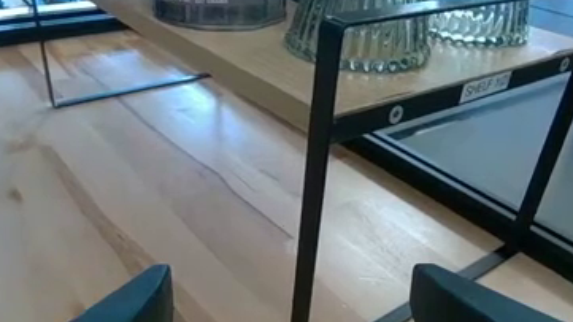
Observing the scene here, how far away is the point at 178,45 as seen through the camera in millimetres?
261

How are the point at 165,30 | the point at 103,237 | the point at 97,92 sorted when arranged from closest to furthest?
the point at 165,30 < the point at 103,237 < the point at 97,92

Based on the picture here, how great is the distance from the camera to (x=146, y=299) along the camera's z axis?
8.5 cm

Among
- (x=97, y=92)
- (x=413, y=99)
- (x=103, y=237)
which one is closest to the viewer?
(x=413, y=99)

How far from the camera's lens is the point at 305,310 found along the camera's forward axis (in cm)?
23.0

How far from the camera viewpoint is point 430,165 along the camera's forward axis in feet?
1.452

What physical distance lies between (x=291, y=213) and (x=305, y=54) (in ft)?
0.570

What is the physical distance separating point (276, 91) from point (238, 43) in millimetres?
56

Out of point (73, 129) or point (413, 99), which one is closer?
point (413, 99)

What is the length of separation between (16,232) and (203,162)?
161mm

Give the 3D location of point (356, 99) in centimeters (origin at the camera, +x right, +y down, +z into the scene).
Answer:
(2.6, -2.3, 19.8)

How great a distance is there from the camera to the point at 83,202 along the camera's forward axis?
0.380 metres

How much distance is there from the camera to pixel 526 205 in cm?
36.0

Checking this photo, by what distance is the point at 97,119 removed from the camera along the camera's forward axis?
502mm

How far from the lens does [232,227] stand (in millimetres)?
368

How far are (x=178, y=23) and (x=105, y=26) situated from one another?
538 mm

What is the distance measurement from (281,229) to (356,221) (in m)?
0.057

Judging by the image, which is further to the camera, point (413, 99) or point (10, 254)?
point (10, 254)

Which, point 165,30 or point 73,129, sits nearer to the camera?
point 165,30

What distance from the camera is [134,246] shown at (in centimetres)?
34.0

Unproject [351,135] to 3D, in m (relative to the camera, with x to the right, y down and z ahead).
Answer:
(0.023, -0.009, 0.193)

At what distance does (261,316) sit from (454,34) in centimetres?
18.6

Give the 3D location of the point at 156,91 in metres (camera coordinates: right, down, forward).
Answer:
(-0.145, -0.077, 0.576)
